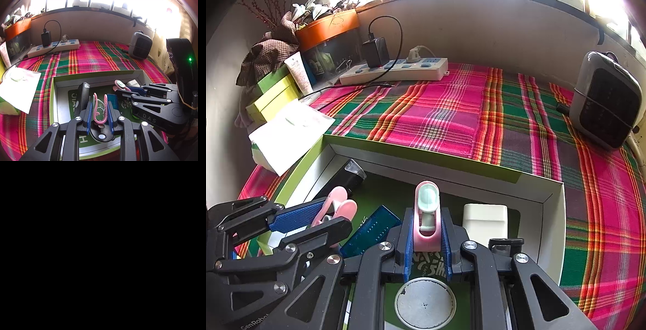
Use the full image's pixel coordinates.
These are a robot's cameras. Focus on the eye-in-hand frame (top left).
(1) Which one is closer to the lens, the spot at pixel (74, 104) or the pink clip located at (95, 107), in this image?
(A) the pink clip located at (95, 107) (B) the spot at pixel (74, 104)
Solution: (A) the pink clip located at (95, 107)
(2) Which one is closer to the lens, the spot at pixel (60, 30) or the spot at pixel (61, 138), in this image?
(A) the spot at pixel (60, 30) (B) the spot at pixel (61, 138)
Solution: (B) the spot at pixel (61, 138)
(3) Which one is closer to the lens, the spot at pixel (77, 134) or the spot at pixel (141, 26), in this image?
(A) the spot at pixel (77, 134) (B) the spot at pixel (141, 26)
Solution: (A) the spot at pixel (77, 134)
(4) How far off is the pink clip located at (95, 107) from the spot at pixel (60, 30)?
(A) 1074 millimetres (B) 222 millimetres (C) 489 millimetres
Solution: (C) 489 millimetres
